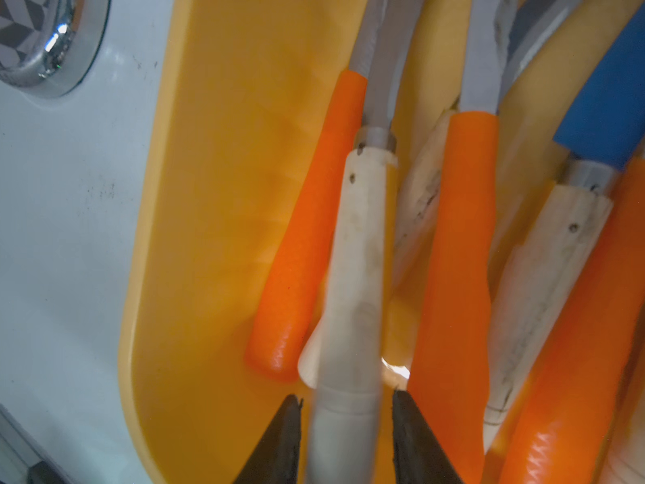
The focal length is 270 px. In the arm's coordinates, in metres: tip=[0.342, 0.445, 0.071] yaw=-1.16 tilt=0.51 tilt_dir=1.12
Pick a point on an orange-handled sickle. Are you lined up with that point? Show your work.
Orange-handled sickle: at (476, 133)
Going straight down, the gripper lands at: (331, 403)
Offset right in the picture ≈ 0.043 m
Offset up in the picture ≈ 0.086 m
Picture right, in the arm's axes = (cos(yaw), sin(yaw)) = (cos(-1.16), sin(-1.16)) = (0.399, -0.917)
Picture up, in the arm's axes = (-sin(yaw), cos(yaw)) = (0.917, 0.399)
Move = offset right × picture right + offset up × picture up = 0.043 × (0.399, -0.917) + 0.086 × (0.917, 0.399) = (0.096, -0.005) m
New position = tip + move = (0.342, 0.445) + (0.096, -0.005) = (0.438, 0.440) m
Length of the move = √(0.096² + (-0.005)²) = 0.096 m
Lined up (within 0.02 m)? 0.096 ≥ 0.02, so no
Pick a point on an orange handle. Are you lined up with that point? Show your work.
Orange handle: at (285, 309)
Going straight down, the gripper lands at: (331, 403)
Offset right in the picture ≈ -0.036 m
Offset up in the picture ≈ 0.017 m
Picture right, in the arm's axes = (cos(yaw), sin(yaw)) = (cos(-1.16), sin(-1.16)) = (0.399, -0.917)
Picture up, in the arm's axes = (-sin(yaw), cos(yaw)) = (0.917, 0.399)
Move = offset right × picture right + offset up × picture up = -0.036 × (0.399, -0.917) + 0.017 × (0.917, 0.399) = (0.001, 0.040) m
New position = tip + move = (0.342, 0.445) + (0.001, 0.040) = (0.343, 0.485) m
Length of the move = √(0.001² + 0.040²) = 0.040 m
Lined up (within 0.02 m)? 0.040 ≥ 0.02, so no
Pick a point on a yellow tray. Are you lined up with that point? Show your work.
Yellow tray: at (242, 66)
Going straight down, the gripper lands at: (331, 403)
Offset right in the picture ≈ -0.033 m
Offset up in the picture ≈ 0.109 m
Picture right, in the arm's axes = (cos(yaw), sin(yaw)) = (cos(-1.16), sin(-1.16)) = (0.399, -0.917)
Picture up, in the arm's axes = (-sin(yaw), cos(yaw)) = (0.917, 0.399)
Move = offset right × picture right + offset up × picture up = -0.033 × (0.399, -0.917) + 0.109 × (0.917, 0.399) = (0.087, 0.074) m
New position = tip + move = (0.342, 0.445) + (0.087, 0.074) = (0.429, 0.519) m
Length of the move = √(0.087² + 0.074²) = 0.114 m
Lined up (within 0.02 m)? 0.114 ≥ 0.02, so no
